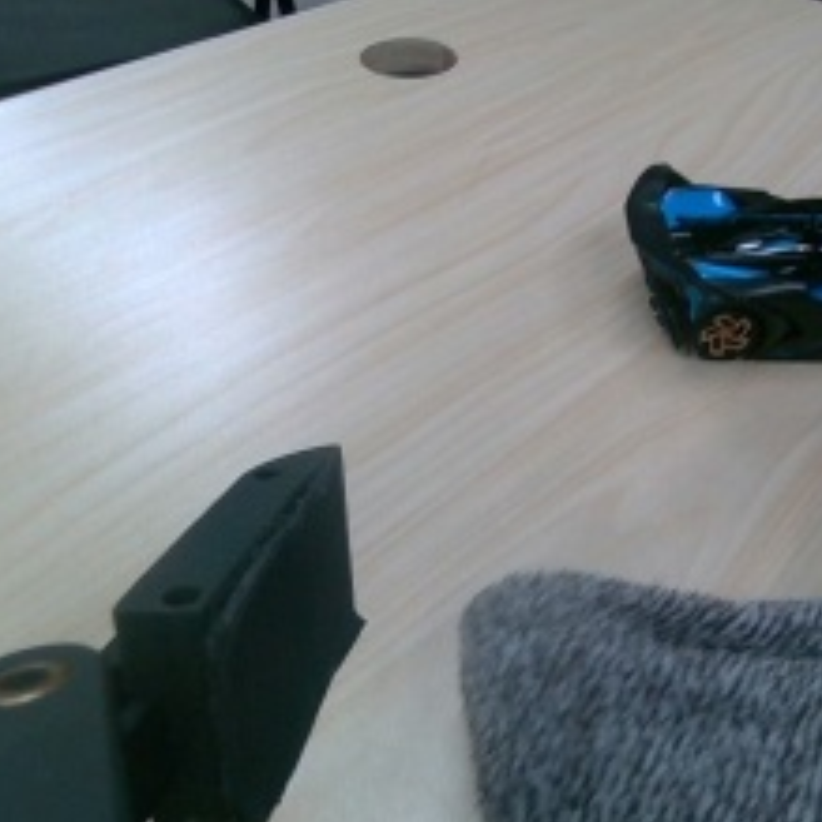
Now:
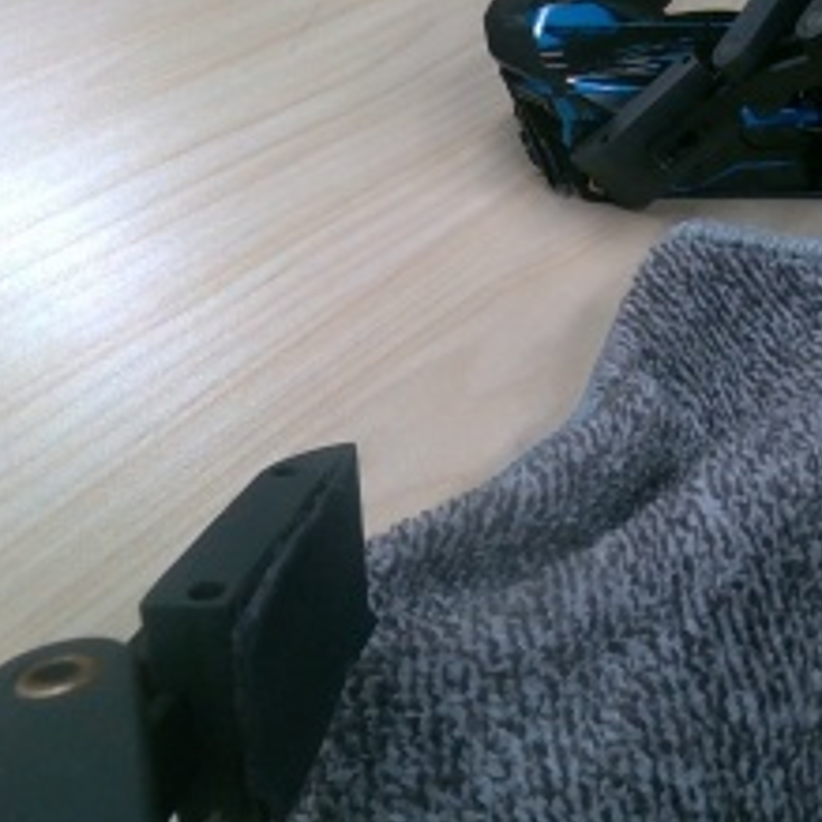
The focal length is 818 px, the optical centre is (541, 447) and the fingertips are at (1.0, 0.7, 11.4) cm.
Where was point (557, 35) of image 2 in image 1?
[686, 225]
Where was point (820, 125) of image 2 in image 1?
out of view
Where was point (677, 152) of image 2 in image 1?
[783, 328]
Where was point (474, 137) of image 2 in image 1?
[616, 294]
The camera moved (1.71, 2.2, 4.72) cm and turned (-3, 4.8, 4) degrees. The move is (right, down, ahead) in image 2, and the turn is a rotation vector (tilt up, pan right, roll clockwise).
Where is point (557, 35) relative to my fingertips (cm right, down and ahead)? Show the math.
Match in image 1: (686, 225)
Lens distortion: small
With the camera's turn undone = (686, 225) rotated by (3, -4.8, -4) degrees = (601, 174)
Parallax in y = 174 - 35 = 139 px
Pixels from centre = 174 - 447 = -273 px
Depth = (focal length * move down - pixels from centre * move ahead) / parallax = (818 * 2.2 - (-273) * 4.72) / 139 = (1799.6 - (-1288.56)) / 139 = 3088.16 / 139 = 22.2 cm
Right of the camera = (x - centre x) * depth / focal length = (557 - 541) * 22.2 / 818 = 0.4 cm
Down from the camera = (y - centre y) * depth / focal length = (35 - 447) * 22.2 / 818 = -11.2 cm
From the fingertips = (right, down, depth) - fingertips = (0.4, -11.2, 22.2) - (1.0, 0.7, 11.4) = (-0.6, -11.9, 10.8) cm
Would the fingertips close on that exact spot? no
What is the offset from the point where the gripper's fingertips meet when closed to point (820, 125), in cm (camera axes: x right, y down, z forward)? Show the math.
Match in image 1: out of view, so can't triangulate
Estimated depth ≈ 22.3 cm
Right of the camera = (x - centre x) * depth / focal length = (820 - 541) * 22.3 / 818 = 7.6 cm
Down from the camera = (y - centre y) * depth / focal length = (125 - 447) * 22.3 / 818 = -8.8 cm
From the fingertips = (right, down, depth) - fingertips = (7.6, -8.8, 22.3) - (1.0, 0.7, 11.4) = (6.6, -9.5, 10.9) cm
Would the fingertips close on that exact spot? no
